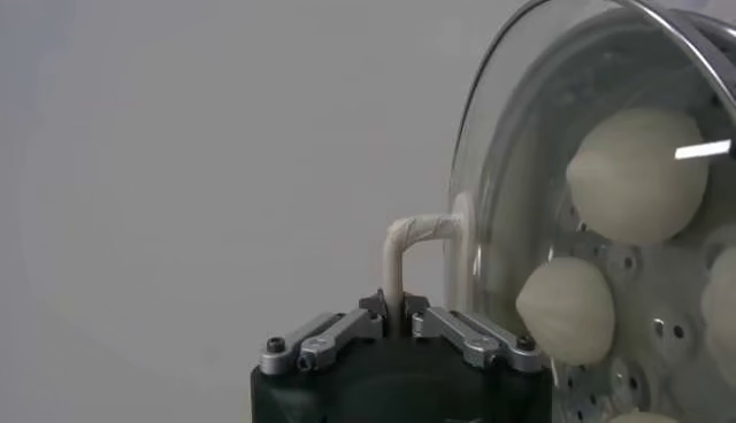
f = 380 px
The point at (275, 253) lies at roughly 50.2 cm from the camera.
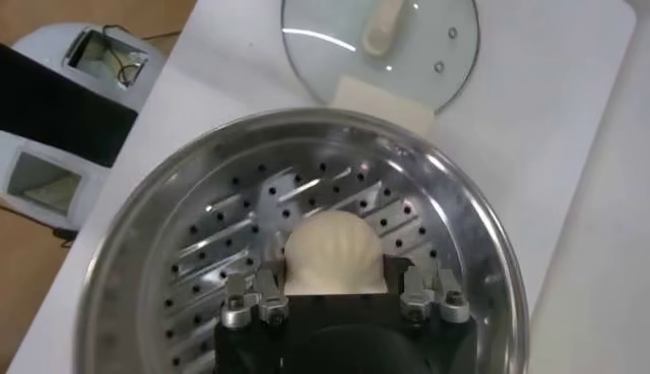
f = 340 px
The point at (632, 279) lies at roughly 46.1 cm from the camera.
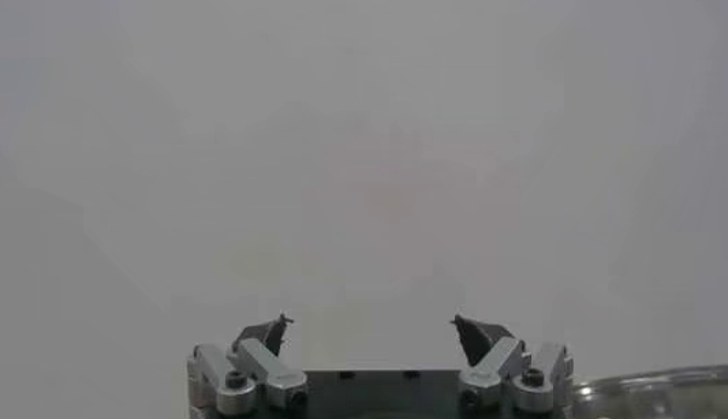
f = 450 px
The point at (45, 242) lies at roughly 55.4 cm from the camera.
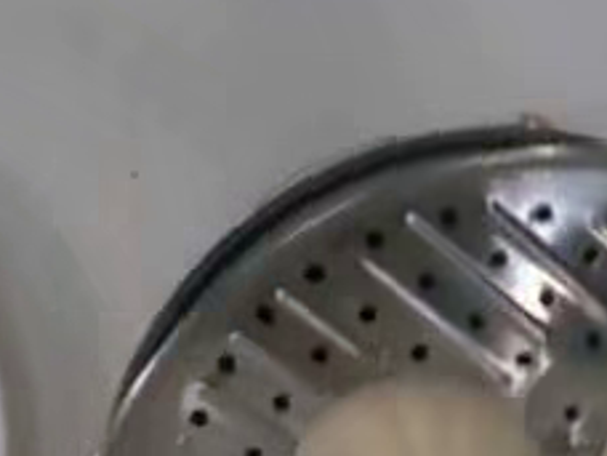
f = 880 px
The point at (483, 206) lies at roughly 31.5 cm from the camera.
